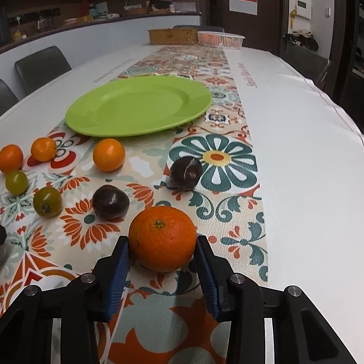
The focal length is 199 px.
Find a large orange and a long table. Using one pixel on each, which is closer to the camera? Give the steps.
Large orange: at (163, 238), depth ≈ 9.9 cm
Long table: at (320, 159), depth ≈ 19.1 cm
Compare the depths: 9.9 < 19.1
Closer to the camera: large orange
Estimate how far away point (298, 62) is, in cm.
54.7
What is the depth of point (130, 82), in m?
0.334
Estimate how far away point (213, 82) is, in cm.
36.4
